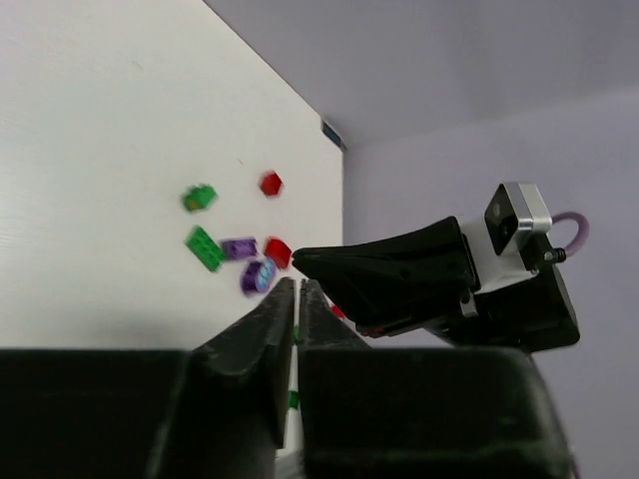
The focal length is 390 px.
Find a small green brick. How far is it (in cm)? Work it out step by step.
Pixel: (210, 253)
Edge pixels: (191, 234), (220, 264)
Span in pixels = sqrt((220 - 191)^2 + (264 - 234)^2) = 42 px
Real span ≈ 6.0 cm
Distance = focal length * real span / span in pixels = 390 * 6.0 / 42 = 55.7 cm
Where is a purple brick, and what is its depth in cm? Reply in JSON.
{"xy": [241, 248], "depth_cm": 59.1}
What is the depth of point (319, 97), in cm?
83.5
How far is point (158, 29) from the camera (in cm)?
50.8
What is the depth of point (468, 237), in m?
0.304
